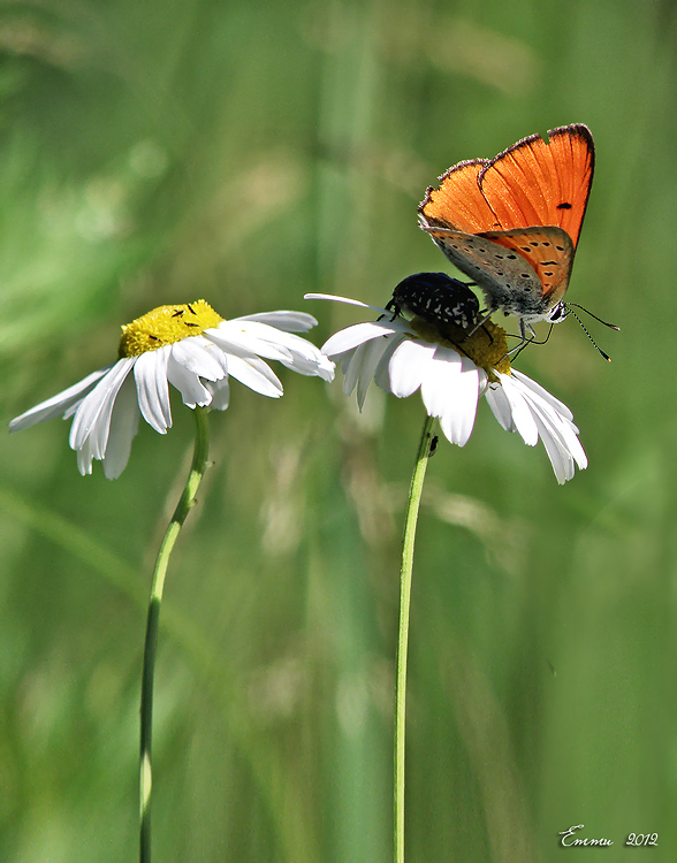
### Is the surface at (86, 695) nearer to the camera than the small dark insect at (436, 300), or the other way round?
small dark insect at (436, 300)

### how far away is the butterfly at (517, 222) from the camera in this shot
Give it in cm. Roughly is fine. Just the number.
12

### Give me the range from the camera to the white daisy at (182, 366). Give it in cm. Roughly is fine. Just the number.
12

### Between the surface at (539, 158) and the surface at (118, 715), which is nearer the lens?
surface at (539, 158)

